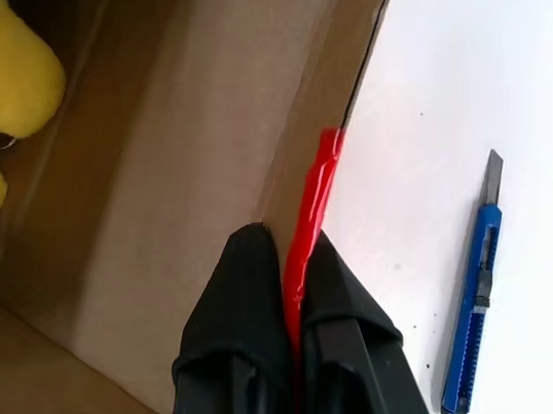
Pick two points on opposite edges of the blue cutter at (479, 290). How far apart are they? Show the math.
Real span ≈ 1.6 cm
Opposite edges: (463, 287), (490, 292)
Apparent span = √((490 - 463)² + (292 - 287)²) = 27 px
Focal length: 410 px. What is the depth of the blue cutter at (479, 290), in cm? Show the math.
Distance from the camera = focal length × real span / apparent span = 410 × 1.6 / 27 = 24.3 cm
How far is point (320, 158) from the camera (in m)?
0.07
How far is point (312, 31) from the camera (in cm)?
14.2
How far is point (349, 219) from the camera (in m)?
0.22
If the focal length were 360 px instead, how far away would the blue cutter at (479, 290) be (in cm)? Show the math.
Distance from the camera = focal length × real span / apparent span = 360 × 1.6 / 27 = 21.3 cm
